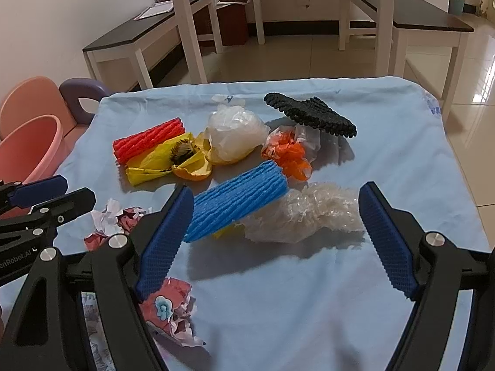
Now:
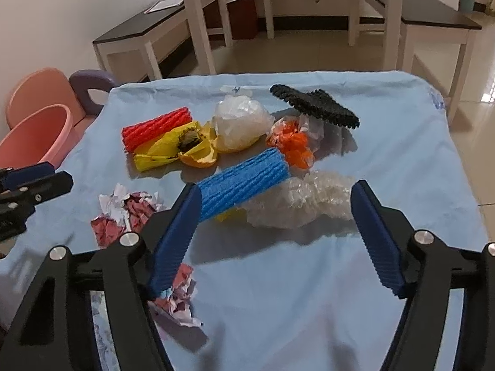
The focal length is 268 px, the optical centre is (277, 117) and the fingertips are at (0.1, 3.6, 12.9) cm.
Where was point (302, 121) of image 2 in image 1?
[299, 131]
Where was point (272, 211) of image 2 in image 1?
[271, 226]
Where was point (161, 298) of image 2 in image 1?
[160, 318]
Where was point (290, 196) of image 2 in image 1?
[289, 210]
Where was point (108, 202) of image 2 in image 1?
[101, 218]
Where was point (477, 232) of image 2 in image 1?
[476, 237]
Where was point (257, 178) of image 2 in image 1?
[255, 193]
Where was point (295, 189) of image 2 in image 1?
[294, 203]
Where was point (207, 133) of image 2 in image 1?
[200, 144]
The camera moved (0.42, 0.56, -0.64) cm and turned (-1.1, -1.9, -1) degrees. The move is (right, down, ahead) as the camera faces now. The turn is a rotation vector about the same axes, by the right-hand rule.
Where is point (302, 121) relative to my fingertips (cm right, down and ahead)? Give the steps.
Same point in image 1: (299, 131)
Lens distortion: small
Without the rotation = (299, 131) rotated by (1.1, 1.9, 1) degrees = (308, 126)
Disparity in x = 308 - 302 = 6 px, too small to triangulate
Depth by eye ≈ 26.4 cm
Right of the camera = (x - centre x) · depth / focal length = (302 - 277) · 26.4 / 268 = 2.5 cm
Down from the camera = (y - centre y) · depth / focal length = (121 - 117) · 26.4 / 268 = 0.4 cm
From the fingertips = (right, down, depth) - fingertips = (2.5, 0.4, 26.4) - (0.1, 3.6, 12.9) = (2.4, -3.2, 13.5) cm
If I closed now, would that point be between the fingertips? no
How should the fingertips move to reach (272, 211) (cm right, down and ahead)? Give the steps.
Same point in image 1: (271, 226)
Lens distortion: small
Without the rotation = (271, 226) rotated by (1.1, 1.9, 1) degrees = (278, 220)
Disparity in y = 220 - 211 = 9 px, too small to triangulate
Depth by eye ≈ 19.6 cm
Right of the camera ≈ -0.4 cm
Down from the camera ≈ 7.1 cm
From the fingertips = (right, down, depth) - fingertips = (-0.4, 7.1, 19.6) - (0.1, 3.6, 12.9) = (-0.5, 3.5, 6.7) cm
If I closed now, would that point be between the fingertips? no
